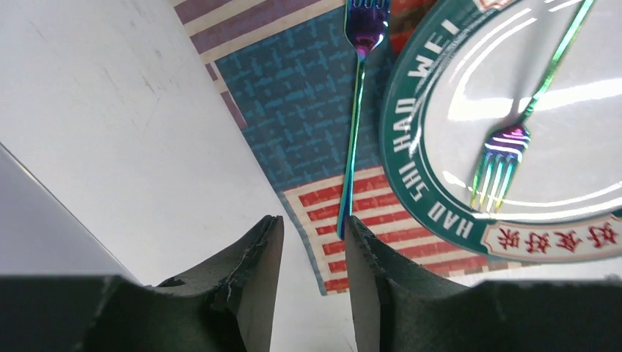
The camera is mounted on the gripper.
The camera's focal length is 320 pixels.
Measured point to point, the surface at (x=199, y=152) and the surface at (x=260, y=81) are 8 cm apart.
Between the surface at (x=275, y=185) and the surface at (x=255, y=22), the one that comes first in depth is the surface at (x=255, y=22).
A straight line from the surface at (x=338, y=262) to the surface at (x=275, y=185) would be 9 cm long.
In this image, the depth of the surface at (x=199, y=152) is roughly 25 cm.
In this image, the depth of the surface at (x=260, y=81) is roughly 20 cm.
Between the surface at (x=507, y=151) and the surface at (x=162, y=172), the more distant from the lens is the surface at (x=162, y=172).
The surface at (x=507, y=151) and the surface at (x=162, y=172) sit about 26 cm from each other.
